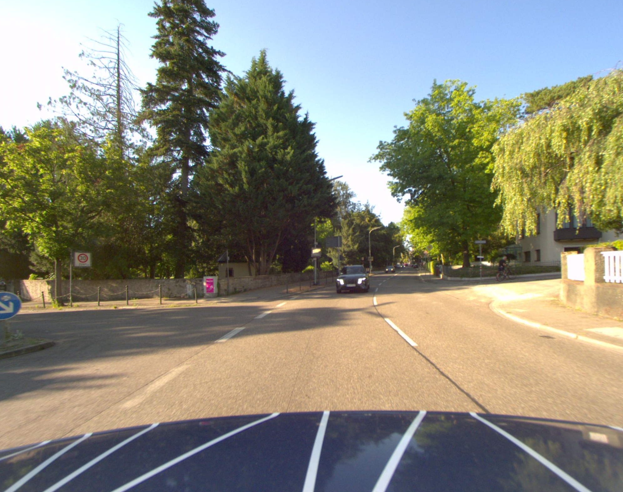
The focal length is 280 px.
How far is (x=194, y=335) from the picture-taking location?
25.1ft

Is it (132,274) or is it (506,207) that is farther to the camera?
(132,274)

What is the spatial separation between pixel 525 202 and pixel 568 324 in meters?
3.85

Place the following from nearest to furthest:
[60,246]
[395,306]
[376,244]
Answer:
[395,306]
[60,246]
[376,244]

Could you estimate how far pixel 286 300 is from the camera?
15113 millimetres

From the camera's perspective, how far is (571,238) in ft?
70.0

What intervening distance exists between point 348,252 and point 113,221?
35454 millimetres

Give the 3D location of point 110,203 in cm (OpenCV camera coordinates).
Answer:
(-1066, -219, 1610)

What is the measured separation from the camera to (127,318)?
11.9 m

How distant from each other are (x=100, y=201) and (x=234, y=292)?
889 cm

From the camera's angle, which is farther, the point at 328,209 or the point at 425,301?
the point at 328,209

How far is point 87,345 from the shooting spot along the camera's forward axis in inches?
286

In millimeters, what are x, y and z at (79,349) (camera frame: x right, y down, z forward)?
(-5400, 2455, 6816)

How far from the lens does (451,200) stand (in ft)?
89.4

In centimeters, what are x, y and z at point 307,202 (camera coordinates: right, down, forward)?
(-18, -280, 1915)

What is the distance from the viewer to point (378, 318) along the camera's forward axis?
29.4ft

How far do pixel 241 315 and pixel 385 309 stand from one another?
220 inches

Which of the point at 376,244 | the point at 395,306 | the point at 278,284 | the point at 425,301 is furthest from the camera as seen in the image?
the point at 376,244

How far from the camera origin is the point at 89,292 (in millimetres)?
20314

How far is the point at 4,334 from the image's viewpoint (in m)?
7.73

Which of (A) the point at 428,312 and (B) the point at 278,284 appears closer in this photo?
(A) the point at 428,312

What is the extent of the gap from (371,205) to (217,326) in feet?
246

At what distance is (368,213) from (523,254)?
45.9 m
